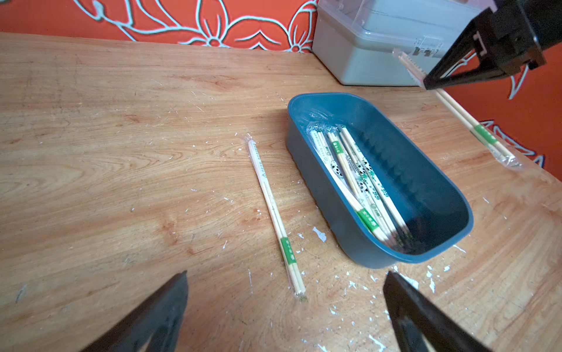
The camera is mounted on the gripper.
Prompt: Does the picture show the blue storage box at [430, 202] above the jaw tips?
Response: yes

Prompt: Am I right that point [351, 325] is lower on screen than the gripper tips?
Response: yes

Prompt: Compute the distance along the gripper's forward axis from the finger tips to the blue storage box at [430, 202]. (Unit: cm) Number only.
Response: 15.9

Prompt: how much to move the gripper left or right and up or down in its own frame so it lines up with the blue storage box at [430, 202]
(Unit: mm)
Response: right by 201, down by 68

